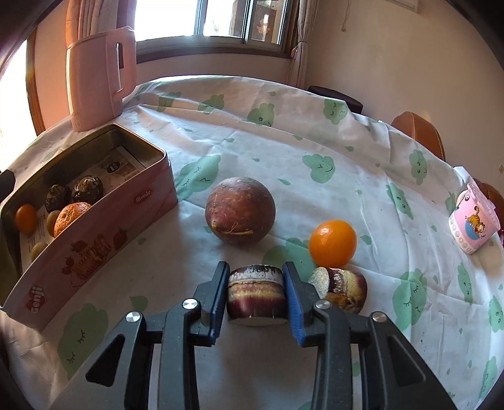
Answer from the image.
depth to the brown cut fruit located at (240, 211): 11.4 cm
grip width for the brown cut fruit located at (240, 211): 4.6 cm
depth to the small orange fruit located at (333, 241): 12.2 cm
